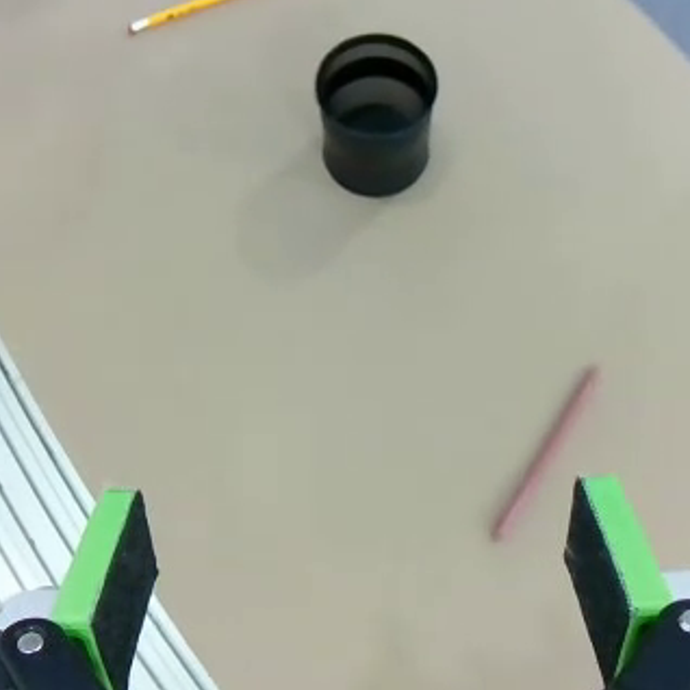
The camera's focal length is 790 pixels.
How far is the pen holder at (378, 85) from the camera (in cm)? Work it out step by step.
Actual span ~ 11.9 cm
Edge pixels: (376, 35), (376, 196)
Span in the image = 196 - 35 = 161 px
Distance from the camera = focal length * actual span / span in the image = 790 * 11.9 / 161 = 58.4 cm
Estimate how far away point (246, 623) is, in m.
0.503
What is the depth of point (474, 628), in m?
0.498
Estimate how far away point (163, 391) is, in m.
0.555
